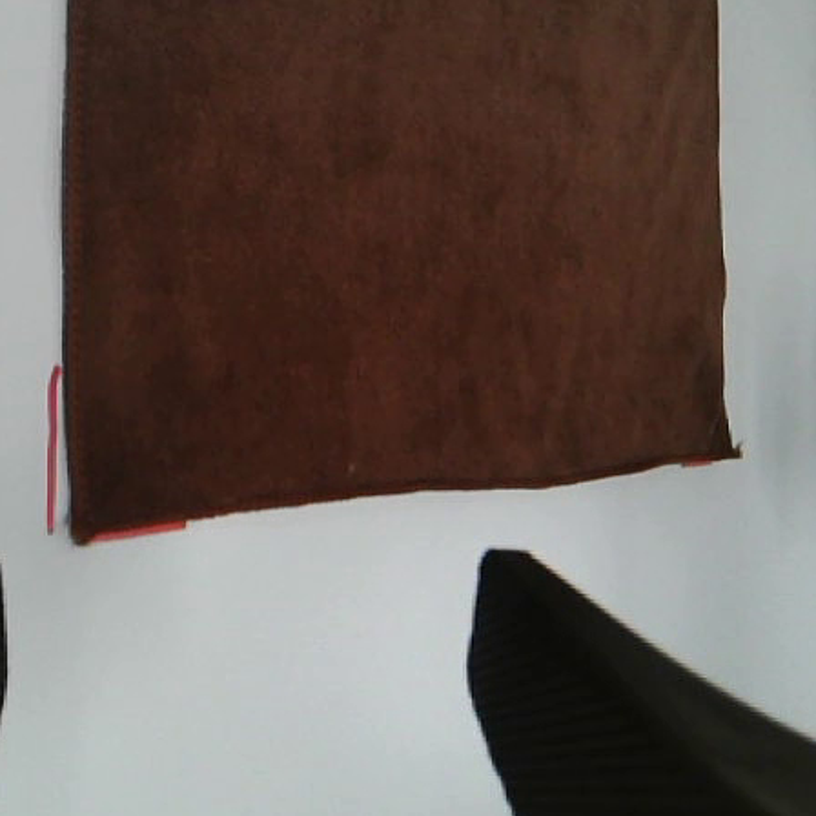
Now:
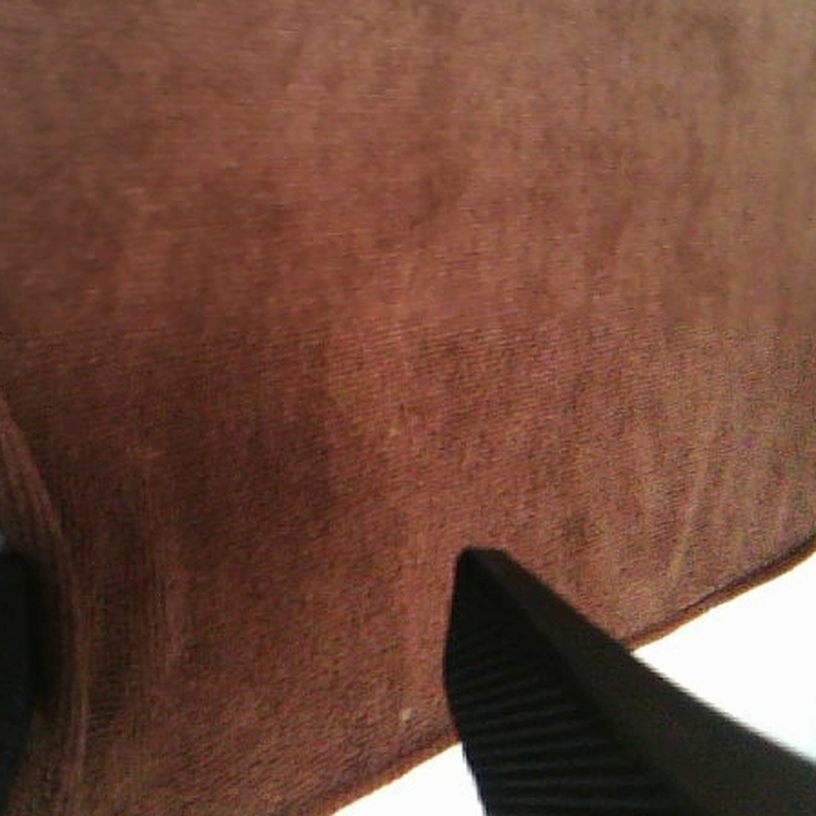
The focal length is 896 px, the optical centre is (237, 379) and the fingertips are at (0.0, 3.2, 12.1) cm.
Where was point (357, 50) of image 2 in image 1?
[323, 61]
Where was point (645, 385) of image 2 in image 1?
[519, 307]
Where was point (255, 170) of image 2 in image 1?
[265, 115]
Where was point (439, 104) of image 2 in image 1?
[373, 100]
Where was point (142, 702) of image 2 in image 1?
[193, 393]
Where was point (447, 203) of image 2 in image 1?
[378, 158]
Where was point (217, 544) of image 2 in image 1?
[237, 321]
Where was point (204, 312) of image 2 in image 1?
[235, 186]
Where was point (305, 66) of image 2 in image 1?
[293, 65]
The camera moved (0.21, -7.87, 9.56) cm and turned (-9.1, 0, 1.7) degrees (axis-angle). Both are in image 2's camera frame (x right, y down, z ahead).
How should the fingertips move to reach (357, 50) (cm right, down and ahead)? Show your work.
Match in image 1: (323, 61)
Lens distortion: small
With the camera's turn undone = (323, 61) rotated by (9.1, 0, -1.7) degrees = (317, -113)
Parallax in y = -113 - 50 = -163 px
Pixels from centre = -113 - 379 = -492 px
Depth = (focal length × move down - pixels from centre × move ahead) / parallax = (896 × (-7.87) - (-492) × 9.56) / (-163) = (-7051.52 - (-4703.52)) / (-163) = -2348 / (-163) = 14.4 cm
Right of the camera = (x - centre x) × depth / focal length = (357 - 237) × 14.4 / 896 = 1.9 cm
Down from the camera = (y - centre y) × depth / focal length = (50 - 379) × 14.4 / 896 = -5.3 cm
Offset = (right, down, depth) - fingertips = (1.9, -5.3, 14.4) - (0.0, 3.2, 12.1) = (1.9, -8.5, 2.3) cm
Would closing now pinch that exact spot? no
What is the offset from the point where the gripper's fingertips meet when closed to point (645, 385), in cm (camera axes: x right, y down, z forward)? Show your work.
Match in image 1: (519, 307)
Lens distortion: small
With the camera's turn undone = (519, 307) rotated by (9.1, 0, -1.7) degrees = (522, 152)
Parallax in y = 152 - 385 = -233 px
Pixels from centre = 152 - 379 = -227 px
Depth = (focal length × move down - pixels from centre × move ahead) / parallax = (896 × (-7.87) - (-227) × 9.56) / (-233) = (-7051.52 - (-2170.12)) / (-233) = -4881.4 / (-233) = 21.0 cm
Right of the camera = (x - centre x) × depth / focal length = (645 - 237) × 21.0 / 896 = 9.6 cm
Down from the camera = (y - centre y) × depth / focal length = (385 - 379) × 21.0 / 896 = 0.1 cm
Offset = (right, down, depth) - fingertips = (9.6, 0.1, 21.0) - (0.0, 3.2, 12.1) = (9.6, -3.1, 8.9) cm
Would closing now pinch that exact spot? no
